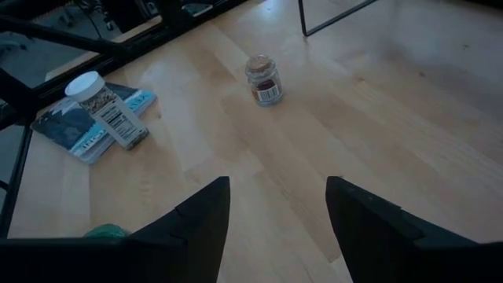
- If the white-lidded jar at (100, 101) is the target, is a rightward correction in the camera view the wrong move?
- Yes.
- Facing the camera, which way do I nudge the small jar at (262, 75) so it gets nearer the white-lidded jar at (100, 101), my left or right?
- Right.
